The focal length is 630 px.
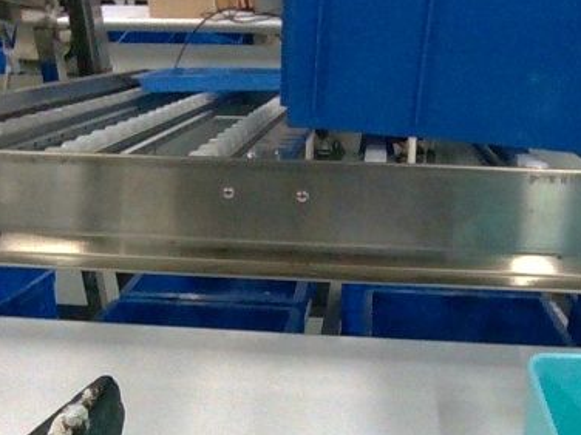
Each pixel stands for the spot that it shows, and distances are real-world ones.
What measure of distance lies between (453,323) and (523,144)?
2.129ft

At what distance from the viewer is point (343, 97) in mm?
626

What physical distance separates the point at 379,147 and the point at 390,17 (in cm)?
13.3

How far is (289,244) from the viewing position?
1.673 ft

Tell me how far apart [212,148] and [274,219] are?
0.469 feet

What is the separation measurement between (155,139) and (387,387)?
45.5cm

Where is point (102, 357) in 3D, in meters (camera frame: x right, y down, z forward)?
(-0.168, 0.126, 0.564)

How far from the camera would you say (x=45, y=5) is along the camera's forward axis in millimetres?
1245

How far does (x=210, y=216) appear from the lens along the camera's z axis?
1.677ft

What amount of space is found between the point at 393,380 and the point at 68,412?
0.467 m

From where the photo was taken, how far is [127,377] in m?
0.537

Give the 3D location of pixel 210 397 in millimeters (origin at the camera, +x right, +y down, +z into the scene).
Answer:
(-65, 148, 511)

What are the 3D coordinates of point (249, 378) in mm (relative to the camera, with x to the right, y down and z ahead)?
(-35, 138, 531)

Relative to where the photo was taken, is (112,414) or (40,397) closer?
(112,414)

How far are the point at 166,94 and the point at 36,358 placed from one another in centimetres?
65.4

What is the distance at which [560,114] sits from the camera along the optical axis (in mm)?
597

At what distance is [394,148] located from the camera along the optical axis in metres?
0.671

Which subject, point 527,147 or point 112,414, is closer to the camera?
point 112,414

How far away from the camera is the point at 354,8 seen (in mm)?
591

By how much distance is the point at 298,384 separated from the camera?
52.3 cm

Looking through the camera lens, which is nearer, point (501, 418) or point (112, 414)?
point (112, 414)
